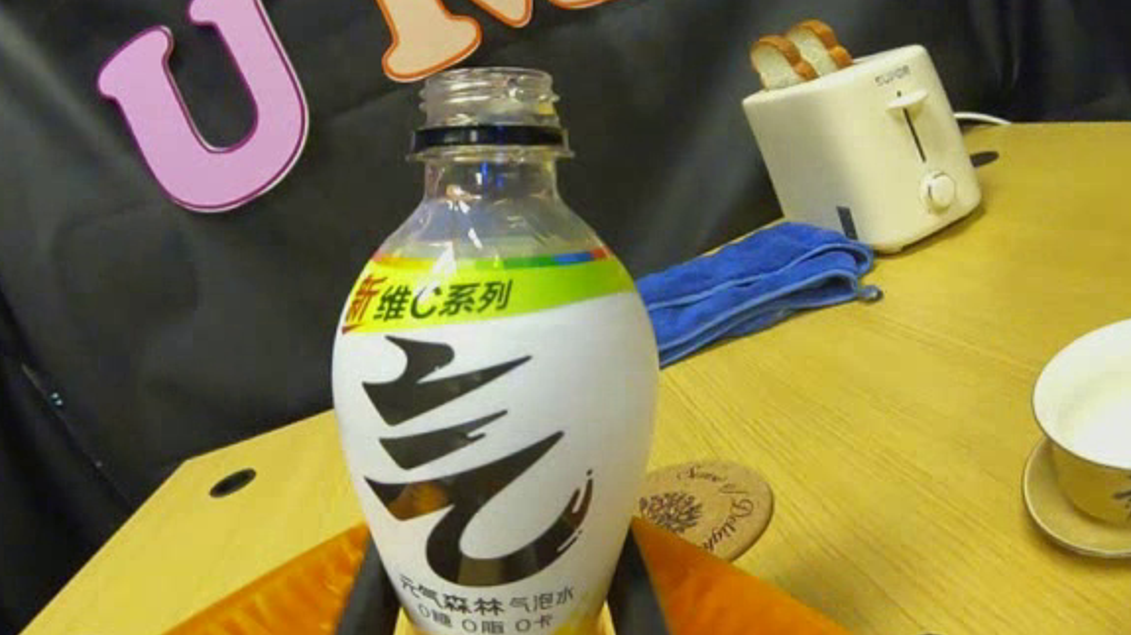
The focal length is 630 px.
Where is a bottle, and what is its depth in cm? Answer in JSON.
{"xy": [494, 421], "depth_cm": 8.9}
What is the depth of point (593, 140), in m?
0.684
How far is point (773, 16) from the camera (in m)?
0.667
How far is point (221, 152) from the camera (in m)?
0.686
